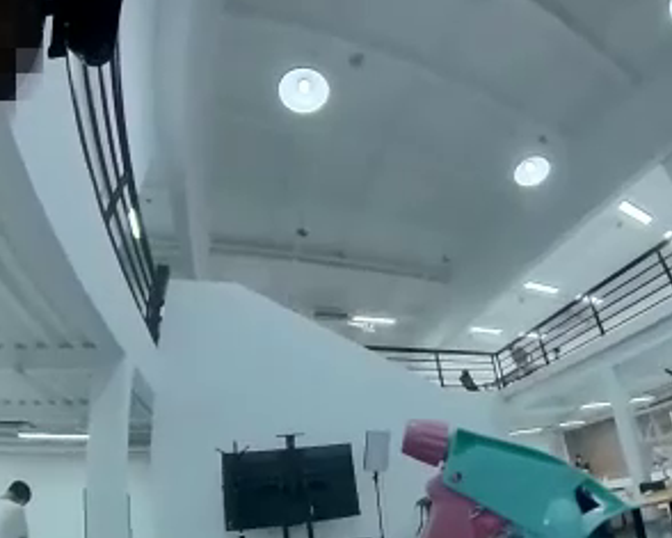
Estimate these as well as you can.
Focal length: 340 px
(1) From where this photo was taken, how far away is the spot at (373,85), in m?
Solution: 4.196 m.
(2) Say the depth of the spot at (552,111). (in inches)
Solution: 159.0 in.
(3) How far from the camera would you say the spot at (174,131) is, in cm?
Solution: 429.7 cm.
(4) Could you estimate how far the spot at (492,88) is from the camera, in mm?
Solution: 4012 mm.
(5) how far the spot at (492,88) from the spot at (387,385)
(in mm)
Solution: 3858 mm.
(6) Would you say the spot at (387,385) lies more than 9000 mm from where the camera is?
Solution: No.
